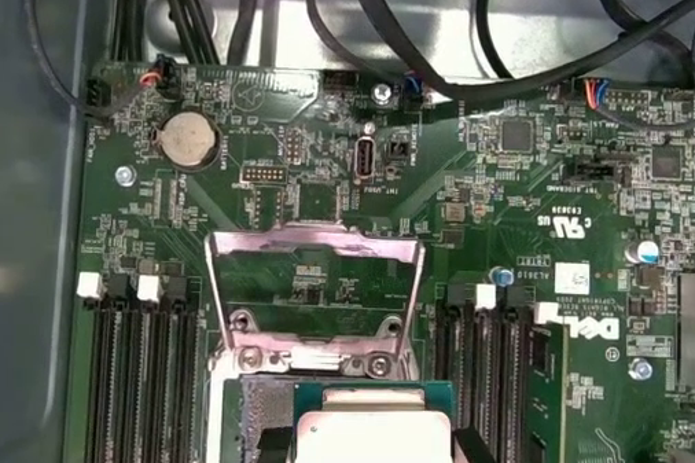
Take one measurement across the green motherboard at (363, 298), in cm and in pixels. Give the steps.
Real size: about 21.9 cm
Endpoints: (80, 298), (681, 298)
Size in pixels = 681 - 80 = 601 px
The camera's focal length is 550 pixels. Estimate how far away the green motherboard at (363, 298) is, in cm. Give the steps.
Distance = focal length * real size / size in pixels = 550 * 21.9 / 601 = 20.0 cm
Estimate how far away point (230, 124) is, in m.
0.21
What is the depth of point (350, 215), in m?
0.20
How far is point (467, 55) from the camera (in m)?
0.22
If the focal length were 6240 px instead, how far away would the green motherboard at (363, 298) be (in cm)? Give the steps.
Distance = focal length * real size / size in pixels = 6240 * 21.9 / 601 = 227.4 cm
